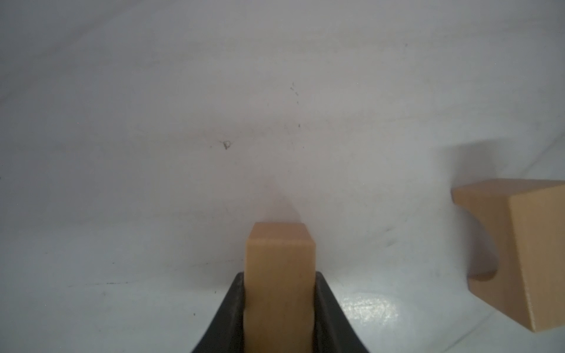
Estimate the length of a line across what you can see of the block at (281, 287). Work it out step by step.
Physical size ≈ 2.9 cm
Opposite edges: (244, 287), (314, 288)
Apparent size = √((314 − 244)² + (288 − 287)²) = 70 px
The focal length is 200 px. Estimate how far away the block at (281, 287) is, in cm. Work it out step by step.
Depth = focal length × physical size / apparent size = 200 × 2.9 / 70 = 8.3 cm
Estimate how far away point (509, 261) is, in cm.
9.0
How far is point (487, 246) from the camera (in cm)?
11.4
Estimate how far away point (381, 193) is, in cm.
11.4
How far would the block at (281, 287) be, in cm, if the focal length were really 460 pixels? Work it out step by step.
Depth = focal length × physical size / apparent size = 460 × 2.9 / 70 = 19.1 cm
